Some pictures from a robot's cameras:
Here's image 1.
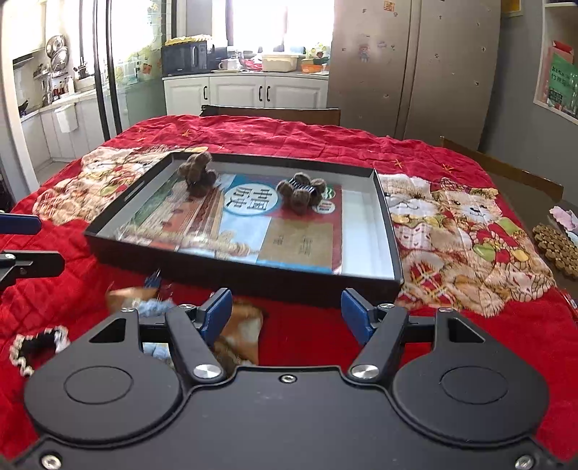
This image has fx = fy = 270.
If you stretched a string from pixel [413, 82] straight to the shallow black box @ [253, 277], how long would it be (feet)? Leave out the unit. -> 4.5
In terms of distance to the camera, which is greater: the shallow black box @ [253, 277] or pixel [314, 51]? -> pixel [314, 51]
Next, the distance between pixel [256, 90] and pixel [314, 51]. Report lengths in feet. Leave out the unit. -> 1.7
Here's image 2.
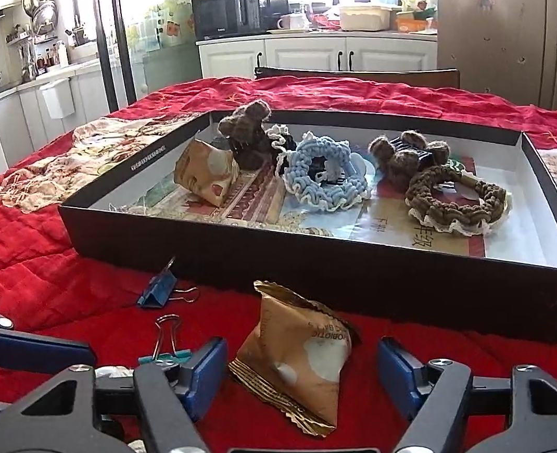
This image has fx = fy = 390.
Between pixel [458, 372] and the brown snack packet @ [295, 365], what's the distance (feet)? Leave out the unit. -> 0.2
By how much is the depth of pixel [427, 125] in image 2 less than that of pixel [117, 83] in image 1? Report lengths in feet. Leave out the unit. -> 3.9
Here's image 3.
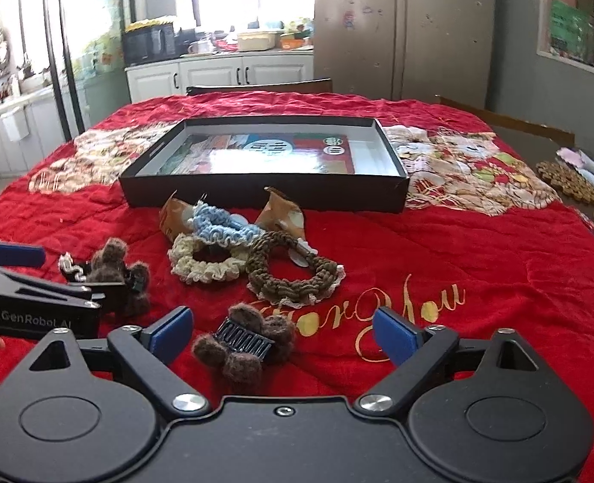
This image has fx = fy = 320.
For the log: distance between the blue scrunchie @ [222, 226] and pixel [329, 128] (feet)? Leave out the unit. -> 1.0
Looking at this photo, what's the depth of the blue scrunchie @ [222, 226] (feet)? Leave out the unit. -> 0.8
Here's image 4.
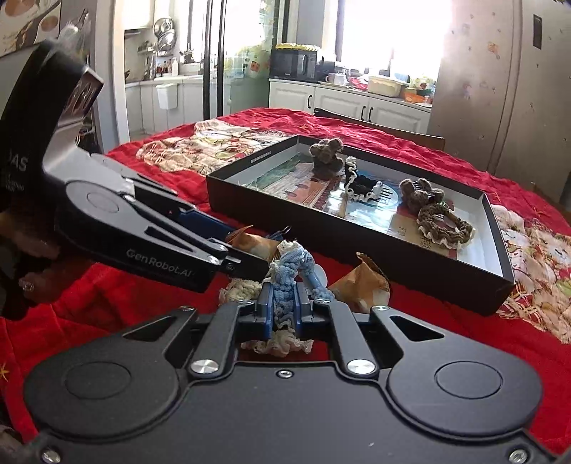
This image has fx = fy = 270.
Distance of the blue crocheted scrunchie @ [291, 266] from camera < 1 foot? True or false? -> True.
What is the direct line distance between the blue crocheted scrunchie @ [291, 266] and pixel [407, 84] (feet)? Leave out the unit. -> 6.8
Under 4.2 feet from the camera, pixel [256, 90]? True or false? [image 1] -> False.
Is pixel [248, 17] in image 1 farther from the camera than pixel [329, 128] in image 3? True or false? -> True.
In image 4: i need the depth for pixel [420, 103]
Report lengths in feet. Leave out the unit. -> 5.1
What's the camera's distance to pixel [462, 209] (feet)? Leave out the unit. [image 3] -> 1.1
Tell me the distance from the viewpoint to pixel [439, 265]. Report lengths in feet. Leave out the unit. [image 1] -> 0.9
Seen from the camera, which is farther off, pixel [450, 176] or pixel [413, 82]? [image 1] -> pixel [413, 82]
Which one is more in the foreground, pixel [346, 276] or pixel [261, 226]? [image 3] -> pixel [346, 276]
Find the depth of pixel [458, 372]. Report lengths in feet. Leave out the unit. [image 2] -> 0.3
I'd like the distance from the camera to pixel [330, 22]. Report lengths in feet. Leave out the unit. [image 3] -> 4.0
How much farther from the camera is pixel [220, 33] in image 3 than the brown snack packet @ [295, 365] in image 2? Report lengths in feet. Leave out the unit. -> 5.7
